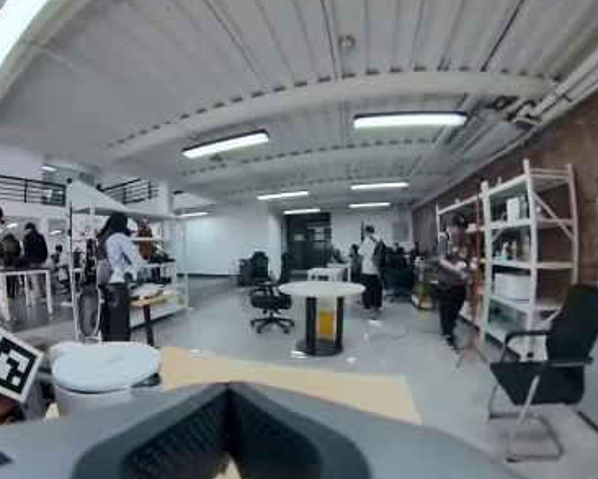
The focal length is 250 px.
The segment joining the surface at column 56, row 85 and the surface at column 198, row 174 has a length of 3.20 m.
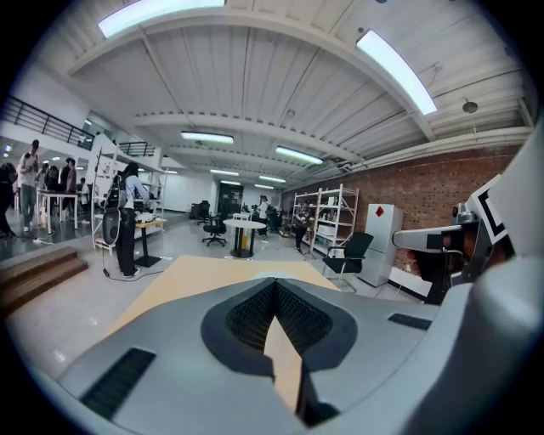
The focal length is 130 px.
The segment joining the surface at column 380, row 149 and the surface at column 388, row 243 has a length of 2.19 m.
